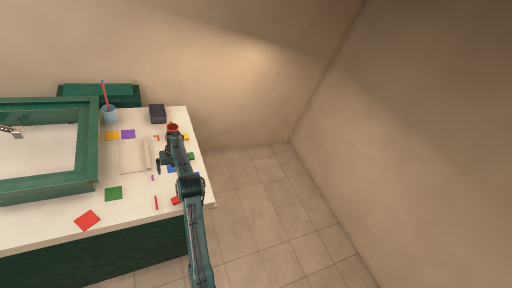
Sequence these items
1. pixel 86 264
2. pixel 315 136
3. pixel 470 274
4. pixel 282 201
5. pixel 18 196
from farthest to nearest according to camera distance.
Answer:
pixel 315 136 → pixel 282 201 → pixel 470 274 → pixel 86 264 → pixel 18 196

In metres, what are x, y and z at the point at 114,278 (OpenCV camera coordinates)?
(-0.932, 0.886, 1.545)

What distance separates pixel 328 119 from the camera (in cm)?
229.3

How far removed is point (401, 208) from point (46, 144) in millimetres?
2231

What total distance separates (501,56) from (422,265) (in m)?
1.372

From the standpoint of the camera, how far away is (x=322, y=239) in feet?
7.005

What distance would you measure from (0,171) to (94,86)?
2.133 ft

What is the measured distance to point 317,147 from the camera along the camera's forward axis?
248.1 cm

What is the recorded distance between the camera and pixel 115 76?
153.1cm

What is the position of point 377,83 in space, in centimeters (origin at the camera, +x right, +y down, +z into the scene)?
(92.8, -46.2, 179.1)

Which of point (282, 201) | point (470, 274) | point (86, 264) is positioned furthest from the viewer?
point (282, 201)

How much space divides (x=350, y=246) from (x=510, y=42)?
1.802m

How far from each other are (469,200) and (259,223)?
1.454m

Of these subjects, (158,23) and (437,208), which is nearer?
(158,23)

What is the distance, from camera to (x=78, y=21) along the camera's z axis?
1243mm

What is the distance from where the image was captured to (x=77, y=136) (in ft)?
3.645

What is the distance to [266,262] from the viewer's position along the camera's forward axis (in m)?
1.869

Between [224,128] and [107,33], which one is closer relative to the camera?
[107,33]

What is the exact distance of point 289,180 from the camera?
8.203 ft

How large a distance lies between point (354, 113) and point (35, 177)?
6.793ft

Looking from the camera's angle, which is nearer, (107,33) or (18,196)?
(18,196)

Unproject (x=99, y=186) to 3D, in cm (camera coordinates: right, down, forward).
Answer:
(-72.1, 19.6, 108.0)

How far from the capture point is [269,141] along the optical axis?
277.3 cm
